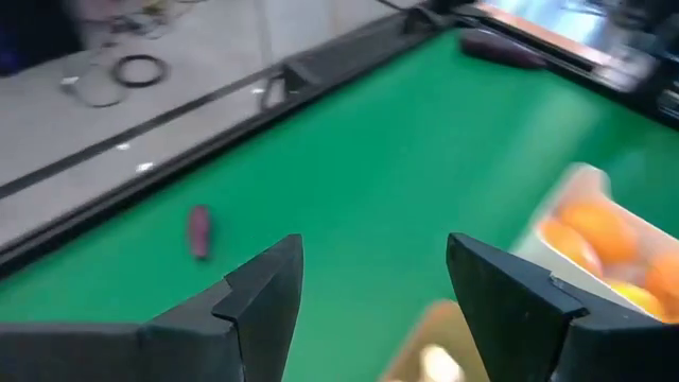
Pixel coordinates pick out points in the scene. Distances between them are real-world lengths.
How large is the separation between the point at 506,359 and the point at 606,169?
530mm

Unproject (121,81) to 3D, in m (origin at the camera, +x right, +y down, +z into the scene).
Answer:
(-1.197, -0.613, 1.846)

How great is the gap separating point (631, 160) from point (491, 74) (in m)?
0.252

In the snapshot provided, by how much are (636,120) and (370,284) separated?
55.0 centimetres

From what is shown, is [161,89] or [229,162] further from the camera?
[161,89]

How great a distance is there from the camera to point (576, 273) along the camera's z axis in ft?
0.920

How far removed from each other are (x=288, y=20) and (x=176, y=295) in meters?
2.546

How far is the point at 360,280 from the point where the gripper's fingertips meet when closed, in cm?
23.9

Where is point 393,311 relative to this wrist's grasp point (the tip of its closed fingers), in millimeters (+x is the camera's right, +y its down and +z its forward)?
(37, 91, 213)

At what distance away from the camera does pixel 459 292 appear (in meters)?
0.096

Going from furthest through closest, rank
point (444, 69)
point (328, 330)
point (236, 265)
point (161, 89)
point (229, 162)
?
1. point (161, 89)
2. point (444, 69)
3. point (229, 162)
4. point (236, 265)
5. point (328, 330)

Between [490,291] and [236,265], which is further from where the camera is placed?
[236,265]

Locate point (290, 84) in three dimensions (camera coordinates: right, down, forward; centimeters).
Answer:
(-16.7, -35.3, 110.2)

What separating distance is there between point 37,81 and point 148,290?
2150 mm

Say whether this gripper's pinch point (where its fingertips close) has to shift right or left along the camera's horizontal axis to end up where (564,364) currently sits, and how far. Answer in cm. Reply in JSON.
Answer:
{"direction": "right", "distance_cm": 2.8}

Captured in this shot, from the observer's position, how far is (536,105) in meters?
0.560

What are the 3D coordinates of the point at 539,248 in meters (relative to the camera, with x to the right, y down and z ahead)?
(0.172, 0.047, 0.297)

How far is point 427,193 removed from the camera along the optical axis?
418 mm

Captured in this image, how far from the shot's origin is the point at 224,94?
1.855 meters

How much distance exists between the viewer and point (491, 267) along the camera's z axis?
7.9 centimetres

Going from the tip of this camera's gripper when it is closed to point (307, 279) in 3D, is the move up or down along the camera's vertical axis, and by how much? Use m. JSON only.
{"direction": "down", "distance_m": 0.064}

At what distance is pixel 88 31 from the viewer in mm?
2107

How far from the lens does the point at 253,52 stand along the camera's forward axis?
215.5cm

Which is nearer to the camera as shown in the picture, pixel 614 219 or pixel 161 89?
pixel 614 219

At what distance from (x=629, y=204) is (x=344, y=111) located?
39.6 cm

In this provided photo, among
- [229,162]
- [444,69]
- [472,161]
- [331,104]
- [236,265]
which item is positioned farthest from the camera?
[444,69]

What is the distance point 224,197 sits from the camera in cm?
38.5
